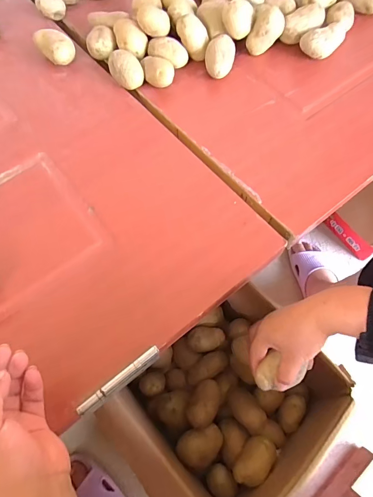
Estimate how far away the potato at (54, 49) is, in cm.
58.4
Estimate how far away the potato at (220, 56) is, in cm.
58.0
